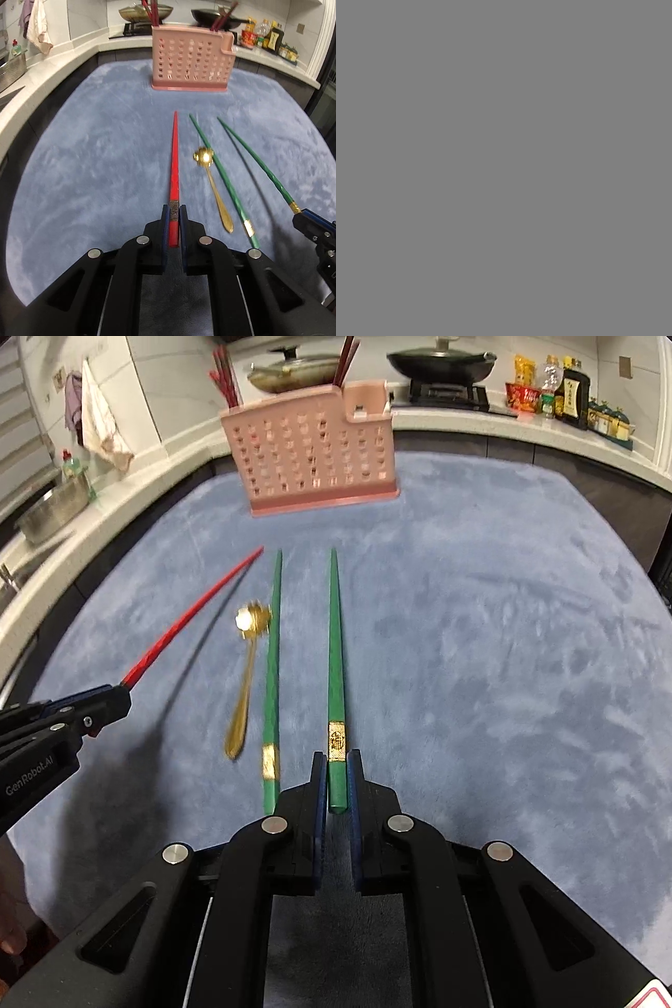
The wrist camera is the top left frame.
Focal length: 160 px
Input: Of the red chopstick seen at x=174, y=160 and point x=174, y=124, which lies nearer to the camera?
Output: the red chopstick seen at x=174, y=160
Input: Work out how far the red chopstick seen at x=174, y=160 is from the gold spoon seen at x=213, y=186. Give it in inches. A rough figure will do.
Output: around 2 inches
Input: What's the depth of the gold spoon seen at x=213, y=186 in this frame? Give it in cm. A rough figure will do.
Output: around 20 centimetres
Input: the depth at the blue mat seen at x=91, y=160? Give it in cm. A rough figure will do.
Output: around 22 centimetres
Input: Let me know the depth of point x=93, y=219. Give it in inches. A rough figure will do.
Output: around 7 inches
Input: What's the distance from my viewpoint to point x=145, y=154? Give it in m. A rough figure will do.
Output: around 0.22 metres
